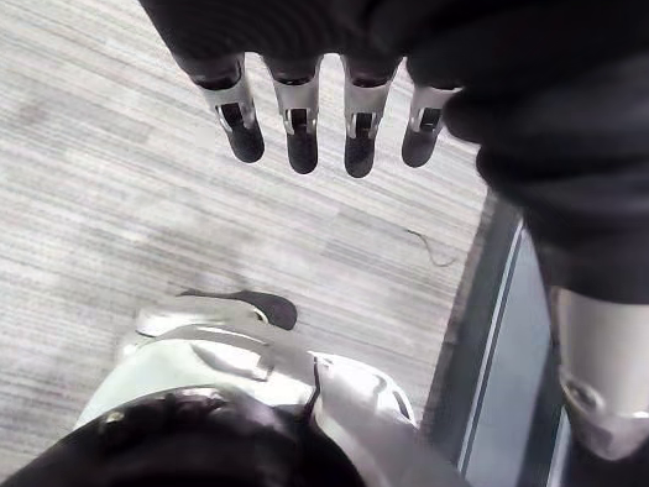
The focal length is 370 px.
camera-to-point at (455, 286) distance = 64.0 centimeters
3D dist the point at (455, 286) to the point at (202, 126) = 48.1 centimeters
nearer to lens (the point at (639, 383) / the point at (271, 213)) = the point at (639, 383)
the point at (202, 126) range from camera = 57.9 centimeters
the point at (63, 130) z-depth = 54.1 centimeters
the point at (272, 224) camera range = 58.8 centimeters
the point at (340, 321) range from camera = 59.7 centimeters
